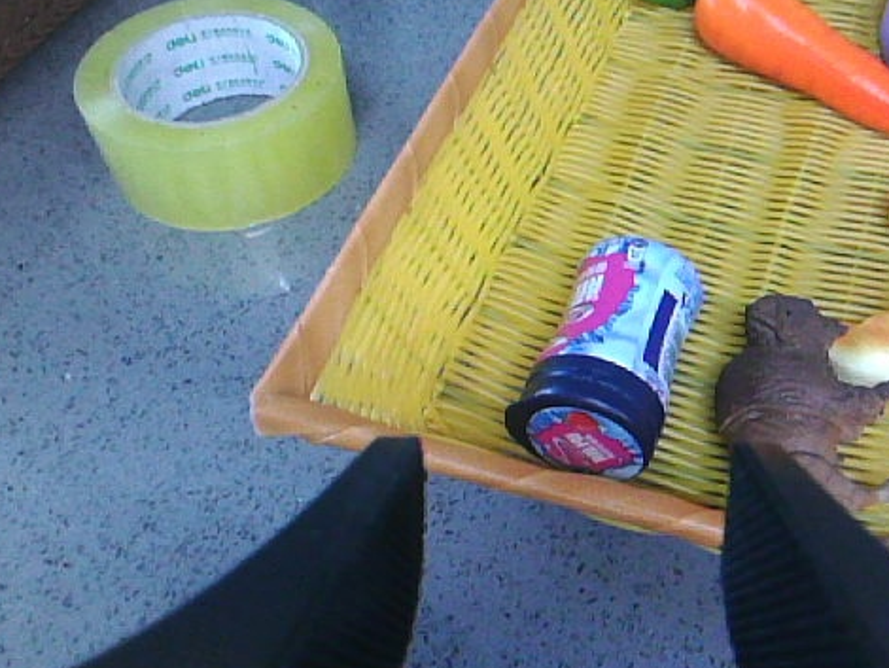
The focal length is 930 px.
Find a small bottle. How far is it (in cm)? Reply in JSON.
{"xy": [589, 415], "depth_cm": 28.8}
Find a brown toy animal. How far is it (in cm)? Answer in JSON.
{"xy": [782, 398], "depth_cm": 31.7}
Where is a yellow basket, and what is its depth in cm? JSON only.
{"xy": [585, 122], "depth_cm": 44.3}
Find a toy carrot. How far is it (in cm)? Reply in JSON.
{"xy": [748, 17], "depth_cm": 45.3}
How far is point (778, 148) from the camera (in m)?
0.439
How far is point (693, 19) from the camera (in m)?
0.491
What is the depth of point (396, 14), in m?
0.513
